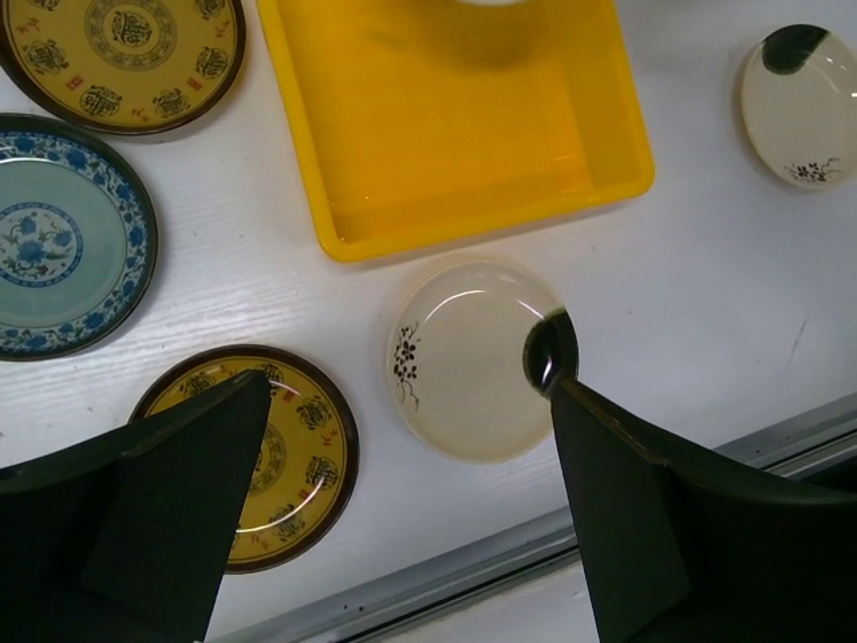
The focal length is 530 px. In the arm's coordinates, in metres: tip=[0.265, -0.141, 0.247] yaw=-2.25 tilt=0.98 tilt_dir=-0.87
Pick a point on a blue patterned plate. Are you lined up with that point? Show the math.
Blue patterned plate: at (78, 228)
Spot straight below the gripper: (332, 370)
Error right in the image ≈ -0.165 m
Error up in the image ≈ 0.092 m
Image right, in the arm's axes = (cos(yaw), sin(yaw)) = (cos(-2.25), sin(-2.25)) = (-0.628, -0.778)
Image up, in the arm's axes = (-sin(yaw), cos(yaw)) = (0.778, -0.628)
Move = error right · image right + error up · image up = -0.165 · (-0.628, -0.778) + 0.092 · (0.778, -0.628) = (0.175, 0.071) m
Target = tip + move = (0.265, -0.141) + (0.175, 0.071) = (0.440, -0.070) m
Length of the move = √(0.175² + 0.071²) = 0.189 m
Lined up (within 0.02 m)? 0.189 ≥ 0.02, so no
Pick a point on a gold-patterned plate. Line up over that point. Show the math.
Gold-patterned plate: at (304, 476)
Spot straight below the gripper: (332, 370)
Error right in the image ≈ -0.019 m
Error up in the image ≈ -0.074 m
Image right, in the arm's axes = (cos(yaw), sin(yaw)) = (cos(-2.25), sin(-2.25)) = (-0.628, -0.778)
Image up, in the arm's axes = (-sin(yaw), cos(yaw)) = (0.778, -0.628)
Move = error right · image right + error up · image up = -0.019 · (-0.628, -0.778) + (-0.074) · (0.778, -0.628) = (-0.046, 0.061) m
Target = tip + move = (0.265, -0.141) + (-0.046, 0.061) = (0.219, -0.080) m
Length of the move = √((-0.046)² + 0.061²) = 0.076 m
Lined up before the move (within 0.02 m)? 0.076 ≥ 0.02, so no
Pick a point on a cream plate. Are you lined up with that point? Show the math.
Cream plate: at (462, 391)
Spot straight below the gripper: (332, 370)
Error right in the image ≈ 0.098 m
Error up in the image ≈ -0.016 m
Image right, in the arm's axes = (cos(yaw), sin(yaw)) = (cos(-2.25), sin(-2.25)) = (-0.628, -0.778)
Image up, in the arm's axes = (-sin(yaw), cos(yaw)) = (0.778, -0.628)
Move = error right · image right + error up · image up = 0.098 · (-0.628, -0.778) + (-0.016) · (0.778, -0.628) = (-0.074, -0.066) m
Target = tip + move = (0.265, -0.141) + (-0.074, -0.066) = (0.191, -0.207) m
Length of the move = √((-0.074)² + (-0.066)²) = 0.099 m
Lined up (within 0.02 m)? 0.099 ≥ 0.02, so no
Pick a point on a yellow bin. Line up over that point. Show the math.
Yellow bin: at (447, 119)
Spot straight below the gripper: (332, 370)
Error right in the image ≈ 0.084 m
Error up in the image ≈ 0.192 m
Image right, in the arm's axes = (cos(yaw), sin(yaw)) = (cos(-2.25), sin(-2.25)) = (-0.628, -0.778)
Image up, in the arm's axes = (-sin(yaw), cos(yaw)) = (0.778, -0.628)
Move = error right · image right + error up · image up = 0.084 · (-0.628, -0.778) + 0.192 · (0.778, -0.628) = (0.097, -0.186) m
Target = tip + move = (0.265, -0.141) + (0.097, -0.186) = (0.362, -0.327) m
Length of the move = √(0.097² + (-0.186)²) = 0.210 m
Lined up before the move (within 0.02 m)? 0.210 ≥ 0.02, so no
